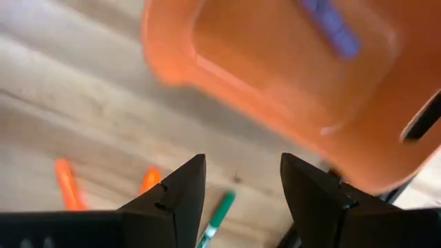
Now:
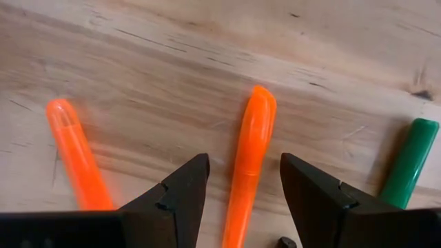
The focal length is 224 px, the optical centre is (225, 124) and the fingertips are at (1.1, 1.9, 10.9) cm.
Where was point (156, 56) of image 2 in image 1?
[109, 147]
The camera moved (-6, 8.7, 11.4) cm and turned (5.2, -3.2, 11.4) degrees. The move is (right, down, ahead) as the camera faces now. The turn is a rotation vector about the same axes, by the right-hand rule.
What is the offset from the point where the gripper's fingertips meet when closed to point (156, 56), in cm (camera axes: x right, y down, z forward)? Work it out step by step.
Match in image 1: (109, 147)
Lens distortion: small
With the camera's turn undone = (109, 147) rotated by (-5.2, 3.2, -11.4) degrees = (131, 188)
Shift in y = 188 - 56 = 132 px
Pixels from centre = 188 - 124 = 64 px
Depth = (focal length × move down - pixels from centre × move ahead) / shift = (224 × 8.7 - 64 × 11.4) / 132 = (1948.8 - 729.6) / 132 = 1219.2 / 132 = 9.2 cm
Right of the camera = (x - centre x) × depth / focal length = (156 - 225) × 9.2 / 224 = -2.8 cm
Down from the camera = (y - centre y) × depth / focal length = (56 - 124) × 9.2 / 224 = -2.8 cm
From the fingertips = (right, down, depth) - fingertips = (-2.8, -2.8, 9.2) - (1.1, 1.9, 10.9) = (-3.9, -4.7, -1.7) cm
Between the fingers? no
